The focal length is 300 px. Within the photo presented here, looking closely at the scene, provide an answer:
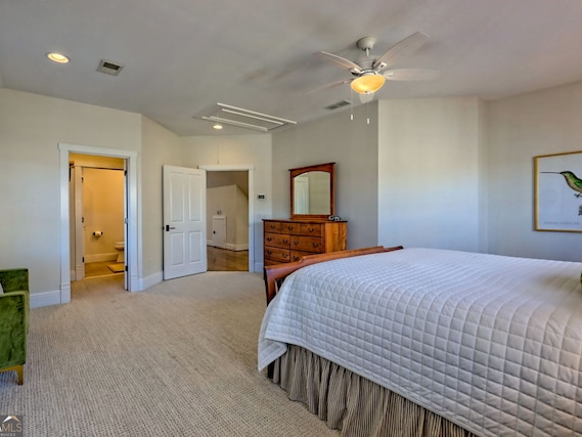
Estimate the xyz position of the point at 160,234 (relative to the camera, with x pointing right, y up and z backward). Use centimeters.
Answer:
(-217, -27, -496)

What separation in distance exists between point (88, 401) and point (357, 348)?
170 centimetres

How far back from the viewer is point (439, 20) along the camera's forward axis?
2.31m

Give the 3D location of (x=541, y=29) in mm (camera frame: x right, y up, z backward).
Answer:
(1992, 1507, -2439)

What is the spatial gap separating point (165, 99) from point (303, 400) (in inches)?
147

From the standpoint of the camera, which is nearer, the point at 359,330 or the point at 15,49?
the point at 359,330

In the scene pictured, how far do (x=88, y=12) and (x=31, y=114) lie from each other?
7.41 feet

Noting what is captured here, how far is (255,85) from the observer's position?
3.46 m

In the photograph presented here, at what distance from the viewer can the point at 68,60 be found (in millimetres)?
2813

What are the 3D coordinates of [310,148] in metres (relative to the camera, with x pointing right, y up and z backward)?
(0.32, 1.16, -5.04)

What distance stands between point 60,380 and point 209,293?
7.32ft

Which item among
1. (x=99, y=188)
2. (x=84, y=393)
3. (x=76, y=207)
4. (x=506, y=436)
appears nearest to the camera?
(x=506, y=436)

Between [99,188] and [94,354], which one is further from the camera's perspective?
[99,188]

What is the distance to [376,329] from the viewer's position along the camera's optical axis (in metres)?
1.43

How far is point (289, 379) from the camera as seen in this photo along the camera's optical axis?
1.96 meters

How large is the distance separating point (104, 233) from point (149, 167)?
9.87ft

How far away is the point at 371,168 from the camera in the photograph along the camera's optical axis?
4.15 meters

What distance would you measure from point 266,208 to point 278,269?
12.5 feet

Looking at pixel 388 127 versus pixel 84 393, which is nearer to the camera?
pixel 84 393

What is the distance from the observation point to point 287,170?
5.41 metres

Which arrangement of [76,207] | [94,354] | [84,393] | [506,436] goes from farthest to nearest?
[76,207] → [94,354] → [84,393] → [506,436]

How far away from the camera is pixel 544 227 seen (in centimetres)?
371

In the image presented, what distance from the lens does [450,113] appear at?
13.1 ft
